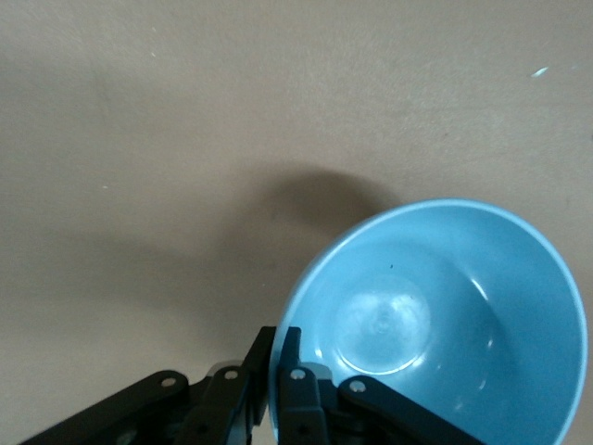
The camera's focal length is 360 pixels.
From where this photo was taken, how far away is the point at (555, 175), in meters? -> 0.222
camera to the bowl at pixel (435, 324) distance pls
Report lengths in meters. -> 0.196
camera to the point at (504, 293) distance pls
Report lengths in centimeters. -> 17.8
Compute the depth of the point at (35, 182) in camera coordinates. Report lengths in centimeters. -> 17.5
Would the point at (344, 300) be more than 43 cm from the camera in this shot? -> No
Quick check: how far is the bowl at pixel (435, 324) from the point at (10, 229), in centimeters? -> 22.8
